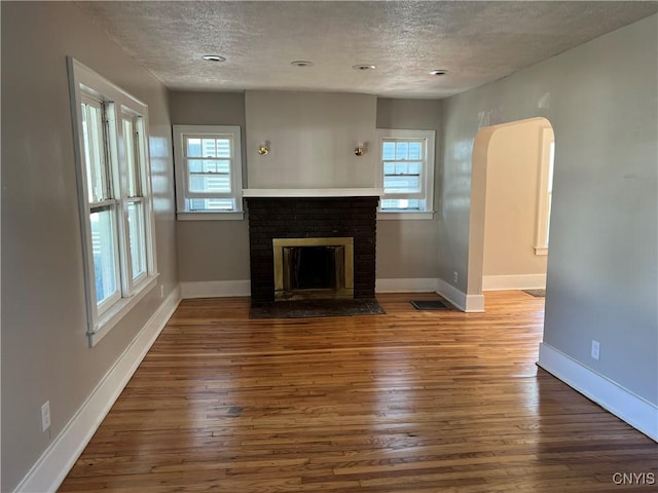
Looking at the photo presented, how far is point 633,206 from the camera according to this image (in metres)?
2.64

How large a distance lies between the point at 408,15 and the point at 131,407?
9.41 ft

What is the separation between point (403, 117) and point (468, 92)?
0.90 meters

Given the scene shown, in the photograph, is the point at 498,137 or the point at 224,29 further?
the point at 498,137

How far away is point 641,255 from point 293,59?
2.68 metres

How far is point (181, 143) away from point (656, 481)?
16.5 feet

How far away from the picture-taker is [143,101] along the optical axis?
3.83 metres

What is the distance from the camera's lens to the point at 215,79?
4332mm

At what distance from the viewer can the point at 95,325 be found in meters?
2.58

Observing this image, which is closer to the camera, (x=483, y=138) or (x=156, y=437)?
(x=156, y=437)

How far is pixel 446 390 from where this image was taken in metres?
3.14

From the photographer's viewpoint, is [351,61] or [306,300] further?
[306,300]

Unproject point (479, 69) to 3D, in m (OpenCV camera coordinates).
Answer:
(1.25, -1.47, 3.78)

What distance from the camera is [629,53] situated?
2660 millimetres

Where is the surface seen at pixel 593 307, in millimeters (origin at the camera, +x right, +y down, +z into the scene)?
(1743, 403, 2998)

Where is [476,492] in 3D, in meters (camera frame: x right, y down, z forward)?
(0.68, 1.14, 2.11)

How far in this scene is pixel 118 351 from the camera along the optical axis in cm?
310

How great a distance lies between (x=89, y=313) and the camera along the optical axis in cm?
253

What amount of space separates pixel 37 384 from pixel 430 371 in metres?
2.54

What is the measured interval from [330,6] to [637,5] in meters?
1.58

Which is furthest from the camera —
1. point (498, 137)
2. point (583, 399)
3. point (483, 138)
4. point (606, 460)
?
point (498, 137)

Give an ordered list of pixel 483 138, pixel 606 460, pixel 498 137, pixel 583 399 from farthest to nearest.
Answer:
1. pixel 498 137
2. pixel 483 138
3. pixel 583 399
4. pixel 606 460

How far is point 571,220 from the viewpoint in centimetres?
319
